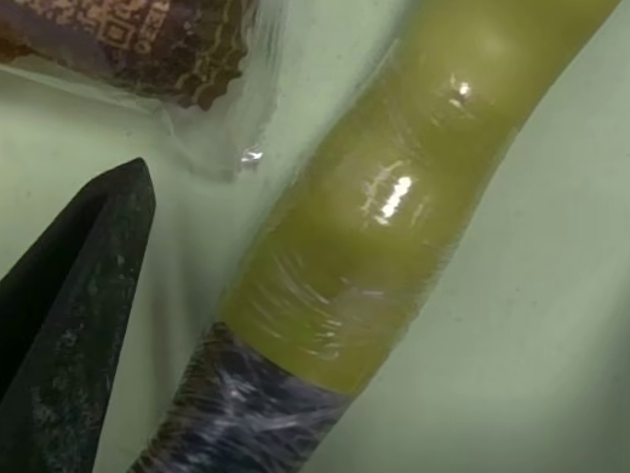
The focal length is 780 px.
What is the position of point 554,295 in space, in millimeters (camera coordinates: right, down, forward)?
(43, 10, 137)

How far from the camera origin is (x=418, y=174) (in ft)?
0.352

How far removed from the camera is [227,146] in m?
0.134

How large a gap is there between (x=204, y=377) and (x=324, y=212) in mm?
32

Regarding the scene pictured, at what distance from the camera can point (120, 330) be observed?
0.108 metres

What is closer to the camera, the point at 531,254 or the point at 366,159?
the point at 366,159

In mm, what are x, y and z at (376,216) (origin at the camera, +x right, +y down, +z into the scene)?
(9, -3, 109)

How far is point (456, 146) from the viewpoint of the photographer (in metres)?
0.107

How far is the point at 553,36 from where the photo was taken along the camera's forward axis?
0.341 ft

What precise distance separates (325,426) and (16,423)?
57 millimetres

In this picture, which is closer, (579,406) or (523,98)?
(523,98)

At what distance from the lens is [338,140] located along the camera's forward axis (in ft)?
0.366

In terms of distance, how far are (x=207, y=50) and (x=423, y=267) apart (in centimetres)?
4.4

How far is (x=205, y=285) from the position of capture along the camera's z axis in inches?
5.58

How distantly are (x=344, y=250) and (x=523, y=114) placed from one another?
3.2 cm

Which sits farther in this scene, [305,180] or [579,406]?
[579,406]

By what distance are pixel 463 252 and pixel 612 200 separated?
0.091 ft

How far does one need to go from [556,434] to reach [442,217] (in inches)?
2.24

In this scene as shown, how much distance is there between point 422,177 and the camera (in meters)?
0.108

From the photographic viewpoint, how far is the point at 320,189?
0.111 metres

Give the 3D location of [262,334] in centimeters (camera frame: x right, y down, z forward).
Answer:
(-0.7, 1.4, 11.7)
